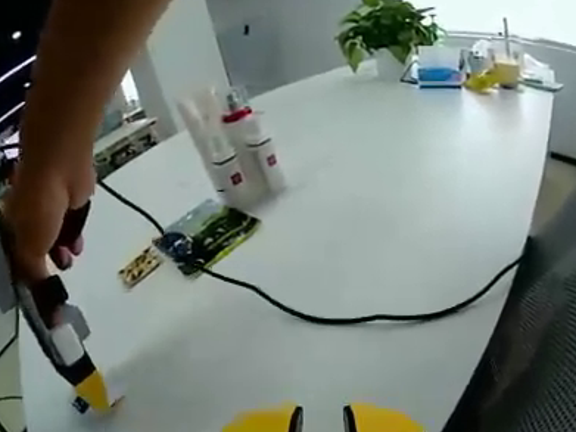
How long would a straight line from the spot at pixel (271, 3) to the spot at pixel (251, 286) be in centimeters? Round it. Leave out the unit. 324
Which is nearest the camera out of the spot at pixel (199, 106) and the spot at pixel (121, 326)? spot at pixel (121, 326)
ok so the spot at pixel (245, 207) and the spot at pixel (251, 286), which one is further away from the camera in this shot spot at pixel (245, 207)
Which is the more distant of the spot at pixel (315, 70) and the spot at pixel (161, 391)? spot at pixel (315, 70)
